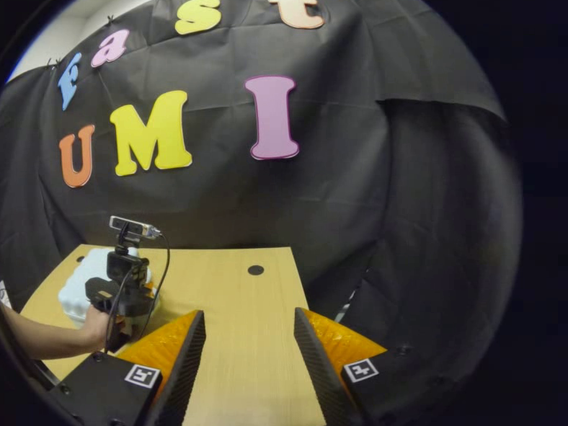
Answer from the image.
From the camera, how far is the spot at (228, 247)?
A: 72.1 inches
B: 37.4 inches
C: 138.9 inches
B
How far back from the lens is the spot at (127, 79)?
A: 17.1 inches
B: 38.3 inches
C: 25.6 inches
C
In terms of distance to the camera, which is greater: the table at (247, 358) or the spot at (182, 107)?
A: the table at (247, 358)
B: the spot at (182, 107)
B
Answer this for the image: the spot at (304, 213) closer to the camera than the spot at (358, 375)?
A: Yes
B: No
B
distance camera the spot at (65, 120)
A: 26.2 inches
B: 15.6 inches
A
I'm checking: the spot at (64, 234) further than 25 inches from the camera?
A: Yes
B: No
A
